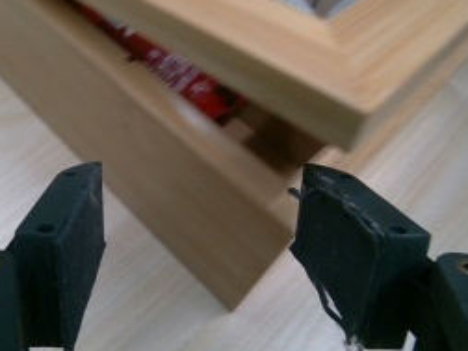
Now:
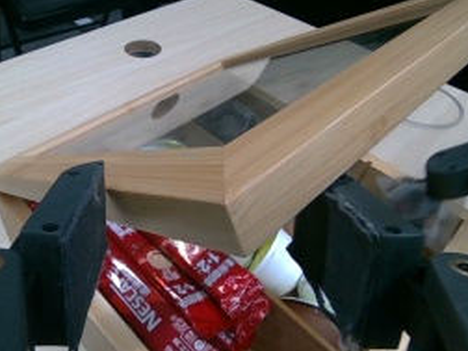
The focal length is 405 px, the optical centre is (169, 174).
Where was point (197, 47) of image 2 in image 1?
out of view
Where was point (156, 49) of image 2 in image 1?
out of view
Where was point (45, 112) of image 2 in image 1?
out of view
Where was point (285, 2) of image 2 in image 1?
out of view
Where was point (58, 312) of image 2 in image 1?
on the gripper
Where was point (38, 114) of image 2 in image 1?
out of view
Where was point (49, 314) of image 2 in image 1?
on the gripper
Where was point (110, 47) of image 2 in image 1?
out of view
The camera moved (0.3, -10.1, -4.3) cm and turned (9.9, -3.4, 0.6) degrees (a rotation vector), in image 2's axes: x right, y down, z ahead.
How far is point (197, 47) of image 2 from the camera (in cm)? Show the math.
In image 1: out of view, so can't triangulate
Depth ≈ 55.5 cm
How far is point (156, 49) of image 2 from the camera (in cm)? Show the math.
In image 1: out of view, so can't triangulate
Depth ≈ 54.6 cm
